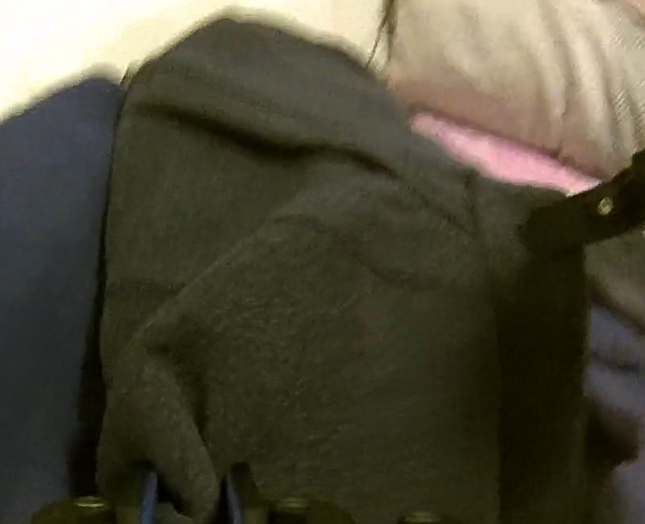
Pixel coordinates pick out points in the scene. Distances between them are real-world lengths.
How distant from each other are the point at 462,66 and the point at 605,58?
166 mm

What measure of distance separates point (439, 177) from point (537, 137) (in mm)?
463

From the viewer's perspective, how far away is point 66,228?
0.607 ft

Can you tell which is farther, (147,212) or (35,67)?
(35,67)

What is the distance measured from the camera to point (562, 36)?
598 mm

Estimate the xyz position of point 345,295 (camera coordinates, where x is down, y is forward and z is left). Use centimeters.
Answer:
(1.0, 19.1, -0.7)

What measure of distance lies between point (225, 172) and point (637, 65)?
1.898 ft

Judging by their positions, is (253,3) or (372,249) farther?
(253,3)

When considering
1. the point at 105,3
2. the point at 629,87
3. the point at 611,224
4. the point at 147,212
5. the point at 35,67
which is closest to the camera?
the point at 611,224

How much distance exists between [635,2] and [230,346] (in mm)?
702

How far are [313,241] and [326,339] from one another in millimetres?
32

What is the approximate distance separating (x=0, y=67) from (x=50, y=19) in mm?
57

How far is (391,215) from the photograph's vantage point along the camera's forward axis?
0.699 feet

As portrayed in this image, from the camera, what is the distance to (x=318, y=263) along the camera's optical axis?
0.190 metres

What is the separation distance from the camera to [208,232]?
7.72 inches

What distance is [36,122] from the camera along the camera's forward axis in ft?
0.661

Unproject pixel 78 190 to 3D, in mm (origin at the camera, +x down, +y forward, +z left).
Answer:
(-26, 193, 82)

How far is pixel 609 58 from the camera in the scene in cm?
58.9

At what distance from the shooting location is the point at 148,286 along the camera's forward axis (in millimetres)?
181

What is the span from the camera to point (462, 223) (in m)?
0.223

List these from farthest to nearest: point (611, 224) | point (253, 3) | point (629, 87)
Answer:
1. point (629, 87)
2. point (253, 3)
3. point (611, 224)

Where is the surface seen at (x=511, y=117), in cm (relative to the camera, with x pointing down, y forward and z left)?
(-16.2, 63.8, -21.4)

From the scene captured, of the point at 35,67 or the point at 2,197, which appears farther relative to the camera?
the point at 35,67
